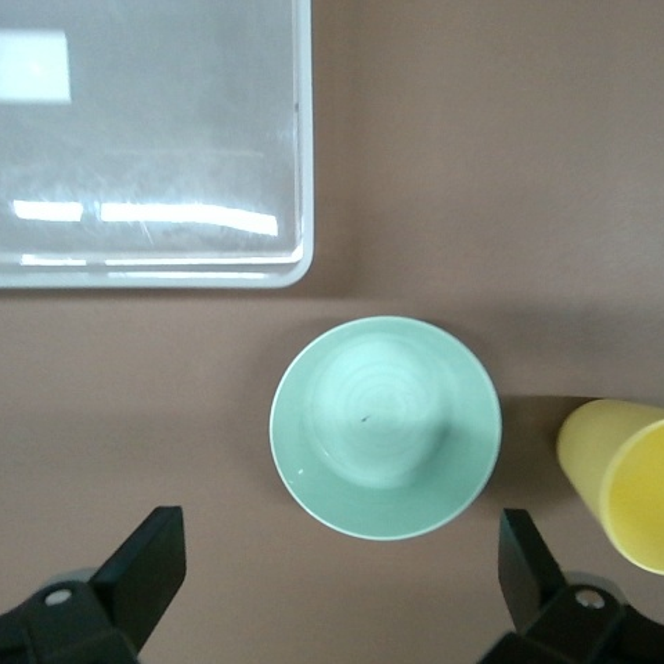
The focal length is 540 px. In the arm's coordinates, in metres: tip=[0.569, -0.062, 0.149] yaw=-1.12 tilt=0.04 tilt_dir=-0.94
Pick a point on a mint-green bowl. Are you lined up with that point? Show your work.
Mint-green bowl: pixel (388, 425)
Going straight down, the gripper lands at: (348, 421)
Offset right in the image ≈ 0.023 m
Offset up in the image ≈ -0.003 m
Image right, in the arm's axes = (cos(yaw), sin(yaw)) = (cos(-1.12), sin(-1.12)) = (0.436, -0.900)
Image up, in the arm's axes = (-sin(yaw), cos(yaw)) = (0.900, 0.436)
Move = offset right * image right + offset up * image up = 0.023 * (0.436, -0.900) + (-0.003) * (0.900, 0.436) = (0.007, -0.022) m
Target = tip + move = (0.569, -0.062) + (0.007, -0.022) = (0.576, -0.084) m
Length of the move = sqrt(0.007^2 + (-0.022)^2) = 0.023 m
Lined up (within 0.02 m)? 0.023 >= 0.02, so no
